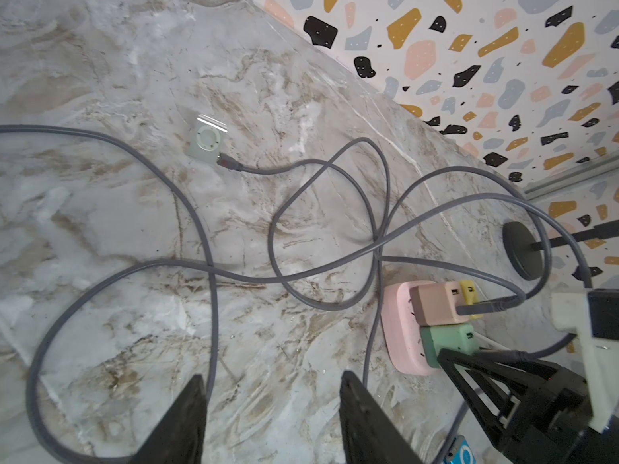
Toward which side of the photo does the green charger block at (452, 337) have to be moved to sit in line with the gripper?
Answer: Left.
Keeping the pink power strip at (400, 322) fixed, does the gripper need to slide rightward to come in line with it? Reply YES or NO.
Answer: YES.
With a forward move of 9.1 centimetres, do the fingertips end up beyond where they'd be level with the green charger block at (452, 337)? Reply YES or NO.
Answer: NO.
